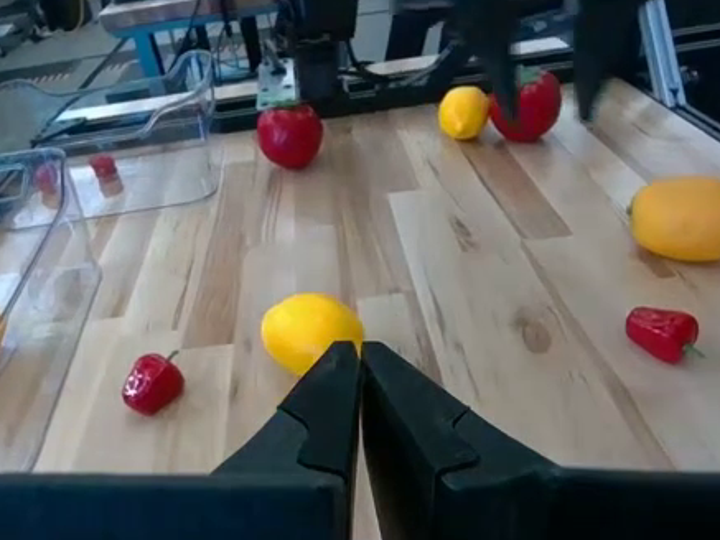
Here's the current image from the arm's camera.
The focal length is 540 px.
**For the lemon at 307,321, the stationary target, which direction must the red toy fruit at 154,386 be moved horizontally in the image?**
right

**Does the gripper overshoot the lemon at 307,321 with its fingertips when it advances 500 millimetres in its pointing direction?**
yes

